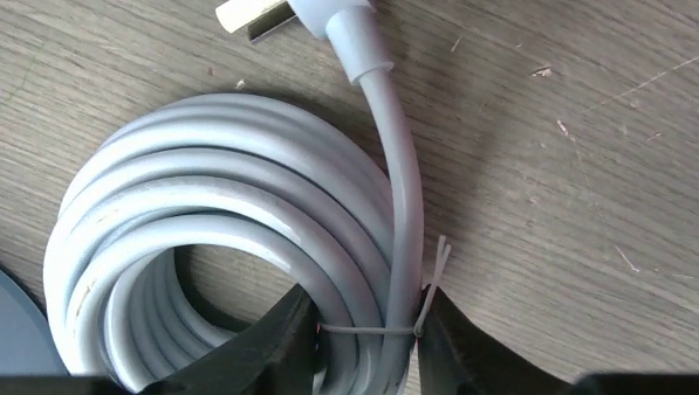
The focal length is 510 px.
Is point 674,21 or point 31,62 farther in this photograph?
point 31,62

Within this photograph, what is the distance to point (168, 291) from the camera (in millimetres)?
157

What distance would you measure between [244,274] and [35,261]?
2.83 inches

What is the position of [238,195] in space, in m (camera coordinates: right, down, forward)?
(-0.026, 0.000, 0.121)

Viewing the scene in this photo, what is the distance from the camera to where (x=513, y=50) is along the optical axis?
0.461 ft

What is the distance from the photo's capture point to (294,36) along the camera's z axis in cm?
14.5

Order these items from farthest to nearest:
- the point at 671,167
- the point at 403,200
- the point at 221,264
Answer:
the point at 221,264, the point at 671,167, the point at 403,200

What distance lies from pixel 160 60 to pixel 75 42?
2.5 cm

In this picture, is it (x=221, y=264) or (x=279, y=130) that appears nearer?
(x=279, y=130)

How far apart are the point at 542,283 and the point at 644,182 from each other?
43 millimetres

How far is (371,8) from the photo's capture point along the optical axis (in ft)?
0.411

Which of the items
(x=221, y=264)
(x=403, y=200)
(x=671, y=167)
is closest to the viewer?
(x=403, y=200)

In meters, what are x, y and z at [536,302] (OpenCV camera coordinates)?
(0.062, 0.034, 0.161)

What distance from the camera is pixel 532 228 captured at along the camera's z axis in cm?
15.4

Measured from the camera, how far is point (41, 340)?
0.172 meters

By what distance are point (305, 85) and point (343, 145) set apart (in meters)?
0.026

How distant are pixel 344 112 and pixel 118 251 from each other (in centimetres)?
7.1

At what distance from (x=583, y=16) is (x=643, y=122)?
3.5 centimetres

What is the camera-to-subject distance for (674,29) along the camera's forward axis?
134 millimetres

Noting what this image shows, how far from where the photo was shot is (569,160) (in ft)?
0.483

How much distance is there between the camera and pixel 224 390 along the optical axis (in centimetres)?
7.0

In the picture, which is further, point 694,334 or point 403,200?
point 694,334

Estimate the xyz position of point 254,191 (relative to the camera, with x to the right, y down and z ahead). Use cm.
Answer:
(-2.2, -0.1, 12.2)
